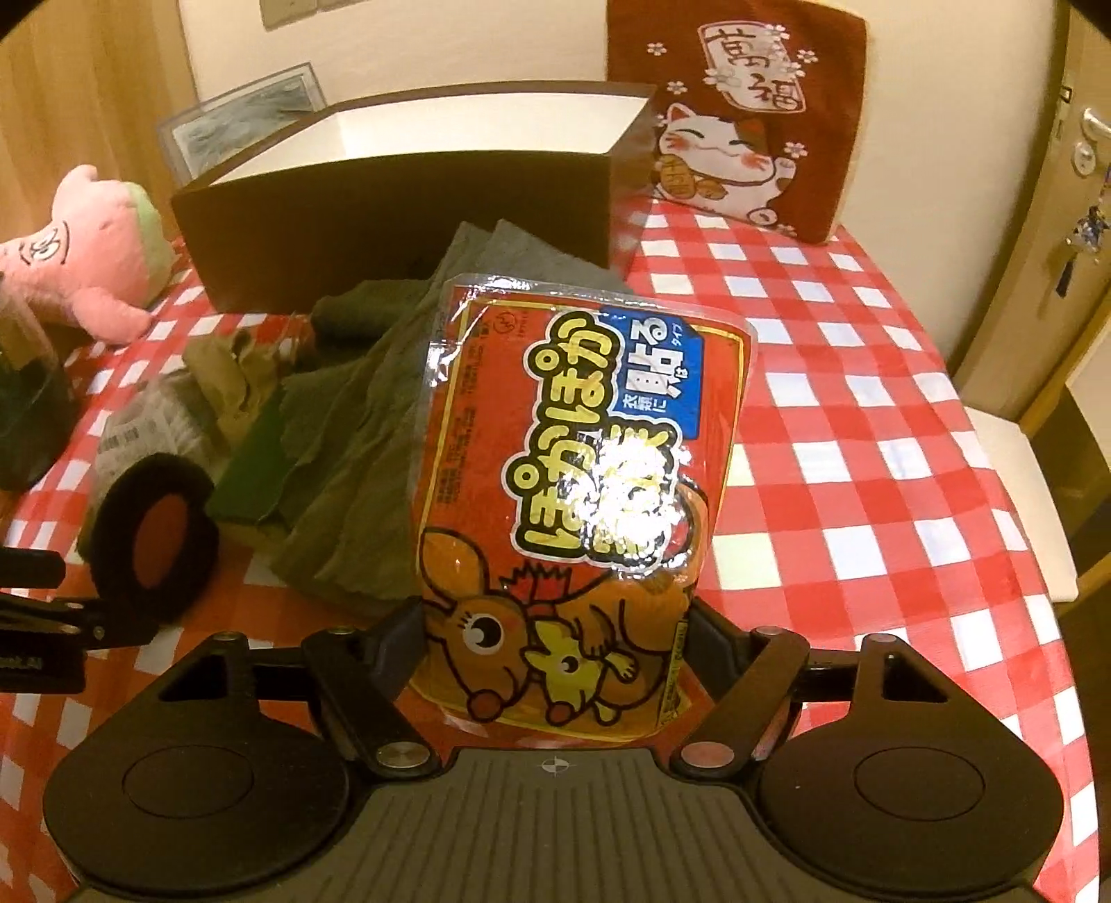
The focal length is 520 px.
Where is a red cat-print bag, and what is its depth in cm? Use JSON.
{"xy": [757, 101], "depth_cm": 31.4}
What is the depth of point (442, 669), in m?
0.13
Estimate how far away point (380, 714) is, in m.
0.07
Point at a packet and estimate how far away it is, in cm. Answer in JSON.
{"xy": [573, 468], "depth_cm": 13.3}
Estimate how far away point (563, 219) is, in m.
0.24
